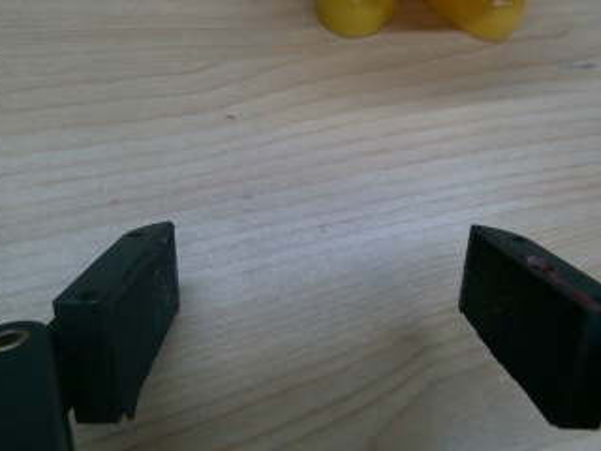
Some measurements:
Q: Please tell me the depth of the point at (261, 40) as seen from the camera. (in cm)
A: Looks like 15 cm.
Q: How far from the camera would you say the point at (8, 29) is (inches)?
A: The point at (8, 29) sits about 5 in away.
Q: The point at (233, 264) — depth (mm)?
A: Roughly 112 mm from the viewpoint.
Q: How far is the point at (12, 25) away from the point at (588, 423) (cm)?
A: Approximately 19 cm.
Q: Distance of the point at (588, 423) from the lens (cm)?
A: Depth: 7 cm.
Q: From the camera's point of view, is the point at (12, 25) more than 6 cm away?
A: yes
